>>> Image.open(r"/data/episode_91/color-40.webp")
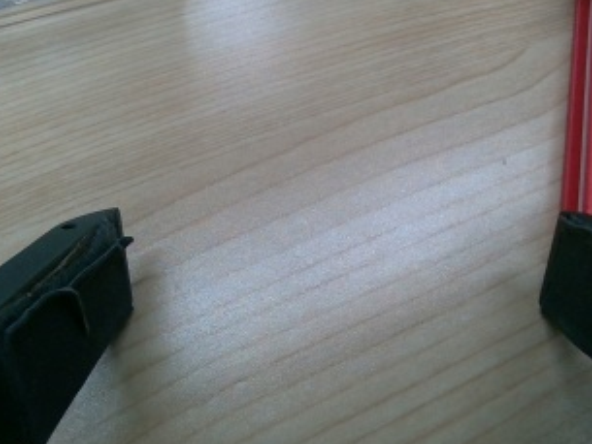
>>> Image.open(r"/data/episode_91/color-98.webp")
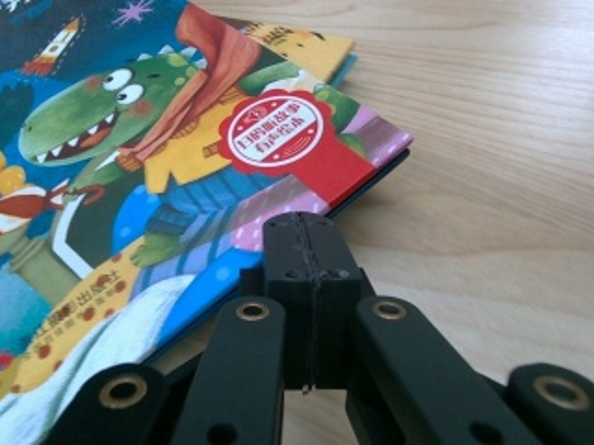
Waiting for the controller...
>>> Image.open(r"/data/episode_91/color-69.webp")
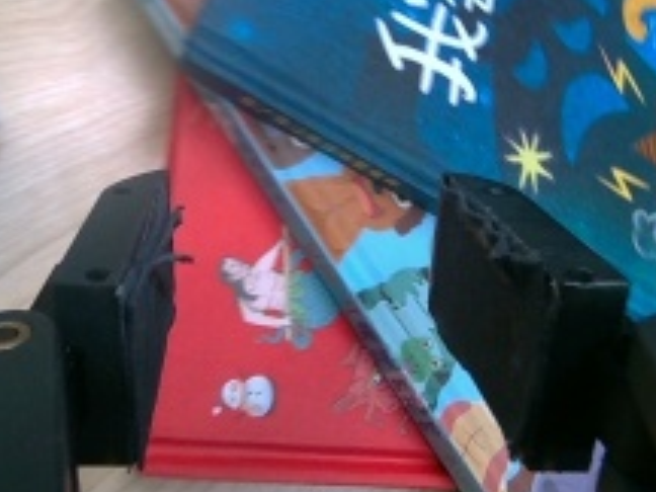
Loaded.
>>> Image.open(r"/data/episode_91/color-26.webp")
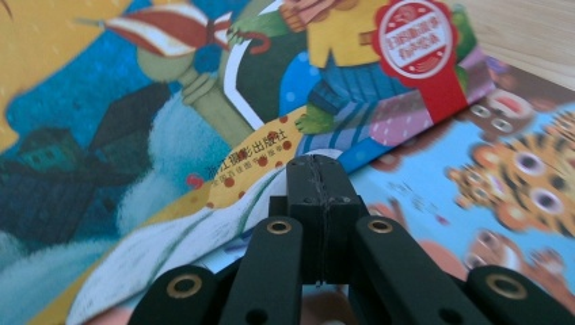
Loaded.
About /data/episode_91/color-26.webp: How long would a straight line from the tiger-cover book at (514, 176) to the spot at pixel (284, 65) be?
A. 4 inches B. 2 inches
A. 4 inches
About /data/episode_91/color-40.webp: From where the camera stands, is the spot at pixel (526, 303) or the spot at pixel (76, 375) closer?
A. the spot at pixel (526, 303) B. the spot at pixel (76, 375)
B. the spot at pixel (76, 375)
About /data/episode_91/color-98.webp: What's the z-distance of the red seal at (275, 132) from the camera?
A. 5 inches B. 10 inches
A. 5 inches
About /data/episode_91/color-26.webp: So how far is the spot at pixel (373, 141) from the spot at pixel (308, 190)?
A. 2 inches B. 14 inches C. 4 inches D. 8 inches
A. 2 inches
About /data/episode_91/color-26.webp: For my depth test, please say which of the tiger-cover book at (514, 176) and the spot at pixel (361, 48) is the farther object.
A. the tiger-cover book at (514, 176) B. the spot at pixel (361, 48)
B. the spot at pixel (361, 48)
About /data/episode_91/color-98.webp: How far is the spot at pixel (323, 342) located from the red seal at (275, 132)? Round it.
3 inches.
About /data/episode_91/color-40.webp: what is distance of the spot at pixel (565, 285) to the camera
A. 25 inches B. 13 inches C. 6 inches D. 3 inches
D. 3 inches
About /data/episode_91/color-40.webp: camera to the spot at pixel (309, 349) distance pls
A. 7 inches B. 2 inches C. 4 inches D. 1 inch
C. 4 inches
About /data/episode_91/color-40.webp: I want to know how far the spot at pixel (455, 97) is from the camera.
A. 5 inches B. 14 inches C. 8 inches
A. 5 inches
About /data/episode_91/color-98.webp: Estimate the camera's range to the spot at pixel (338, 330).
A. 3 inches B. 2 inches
A. 3 inches
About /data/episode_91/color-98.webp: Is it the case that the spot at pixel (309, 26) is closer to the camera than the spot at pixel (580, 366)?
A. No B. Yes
A. No
